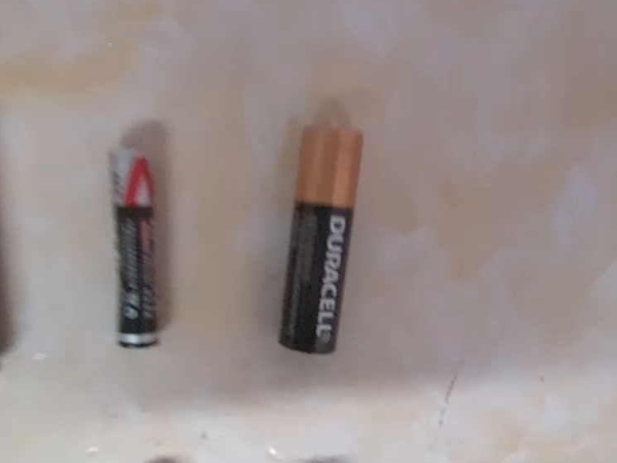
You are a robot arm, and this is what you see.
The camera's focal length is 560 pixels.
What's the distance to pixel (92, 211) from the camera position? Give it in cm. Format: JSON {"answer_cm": 13.3}
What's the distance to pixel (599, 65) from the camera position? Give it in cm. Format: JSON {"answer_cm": 15.2}
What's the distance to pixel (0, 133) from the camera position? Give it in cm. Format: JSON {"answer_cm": 12.9}
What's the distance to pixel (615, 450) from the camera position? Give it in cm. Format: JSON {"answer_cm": 15.6}
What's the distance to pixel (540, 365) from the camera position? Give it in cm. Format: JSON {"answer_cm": 15.2}
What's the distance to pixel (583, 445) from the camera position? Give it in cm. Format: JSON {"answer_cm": 15.4}
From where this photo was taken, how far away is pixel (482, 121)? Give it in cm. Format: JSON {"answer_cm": 14.7}
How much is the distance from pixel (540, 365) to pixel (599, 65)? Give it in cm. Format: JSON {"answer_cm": 7.2}
